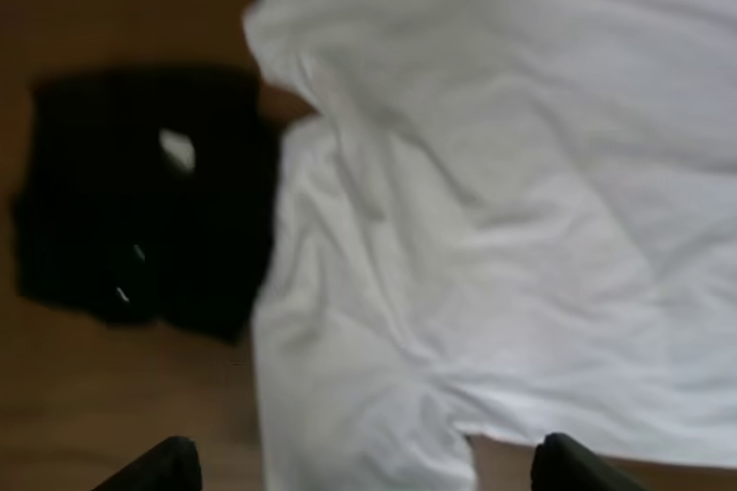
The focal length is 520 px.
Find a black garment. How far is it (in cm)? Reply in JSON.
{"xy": [144, 247], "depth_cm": 40.1}
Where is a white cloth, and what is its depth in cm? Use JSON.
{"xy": [576, 255], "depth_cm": 44.2}
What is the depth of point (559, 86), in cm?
44.8
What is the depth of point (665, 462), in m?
0.442
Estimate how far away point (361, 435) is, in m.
0.445
